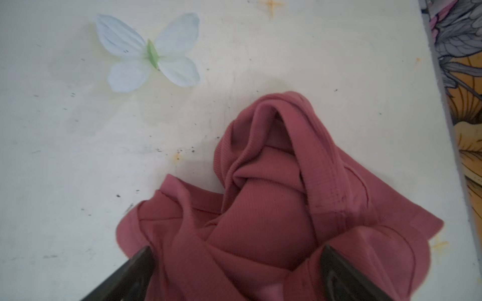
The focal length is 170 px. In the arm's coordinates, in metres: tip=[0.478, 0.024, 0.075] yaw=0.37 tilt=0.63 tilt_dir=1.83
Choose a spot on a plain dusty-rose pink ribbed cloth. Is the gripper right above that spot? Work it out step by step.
Plain dusty-rose pink ribbed cloth: pixel (263, 216)
Going straight down, the gripper lands at: (234, 255)
Offset right in the picture ≈ 0.018 m
Offset up in the picture ≈ 0.018 m
Picture right, in the arm's axes = (cos(yaw), sin(yaw)) = (cos(0.37), sin(0.37)) = (0.932, 0.362)
Picture up, in the arm's axes = (-sin(yaw), cos(yaw)) = (-0.362, 0.932)
Move = offset right * picture right + offset up * picture up = 0.018 * (0.932, 0.362) + 0.018 * (-0.362, 0.932) = (0.010, 0.023) m
Goal = tip + move = (0.478, 0.024) + (0.010, 0.023) = (0.488, 0.047) m
Length of the move = sqrt(0.010^2 + 0.023^2) = 0.025 m
Lined up (within 0.02 m)? 0.025 >= 0.02, so no
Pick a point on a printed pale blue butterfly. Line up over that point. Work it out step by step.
Printed pale blue butterfly: pixel (148, 52)
Going straight down, the gripper lands at: (234, 255)
Offset right in the picture ≈ -0.083 m
Offset up in the picture ≈ 0.165 m
Picture right, in the arm's axes = (cos(yaw), sin(yaw)) = (cos(0.37), sin(0.37)) = (0.932, 0.362)
Picture up, in the arm's axes = (-sin(yaw), cos(yaw)) = (-0.362, 0.932)
Move = offset right * picture right + offset up * picture up = -0.083 * (0.932, 0.362) + 0.165 * (-0.362, 0.932) = (-0.137, 0.124) m
Goal = tip + move = (0.478, 0.024) + (-0.137, 0.124) = (0.341, 0.148) m
Length of the move = sqrt((-0.137)^2 + 0.124^2) = 0.185 m
Lined up to begin with (within 0.02 m)? 0.185 >= 0.02, so no
